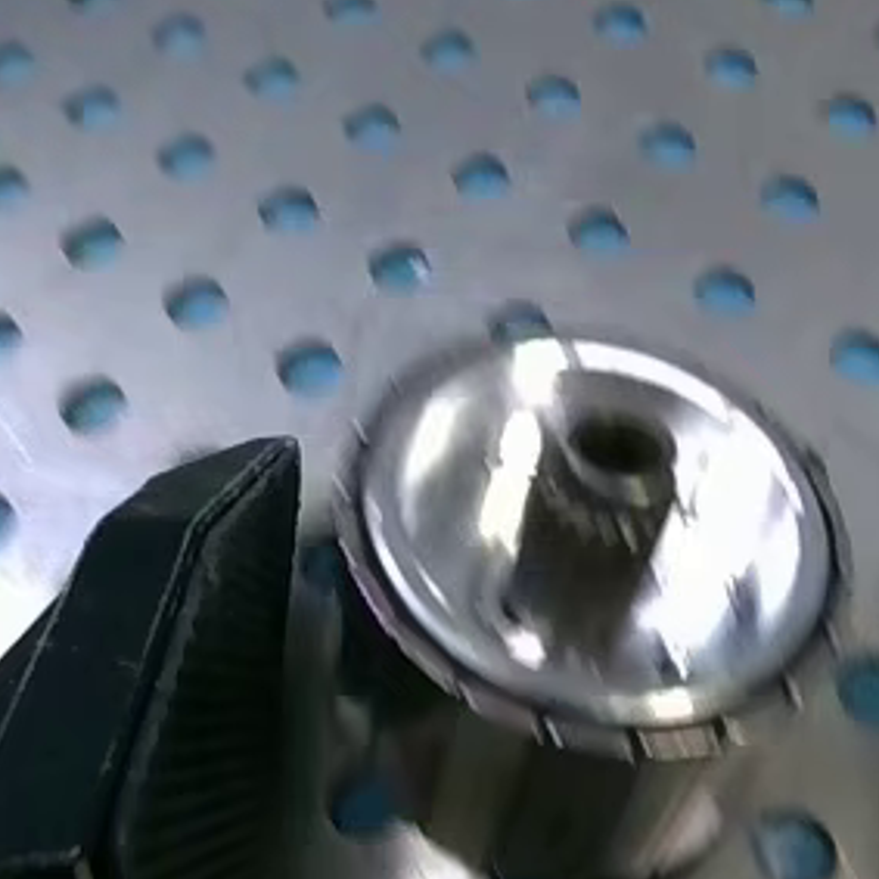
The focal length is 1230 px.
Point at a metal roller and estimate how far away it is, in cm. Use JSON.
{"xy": [594, 551], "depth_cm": 8.4}
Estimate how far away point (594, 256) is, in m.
0.136
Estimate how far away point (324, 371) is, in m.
0.127
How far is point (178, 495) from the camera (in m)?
0.086
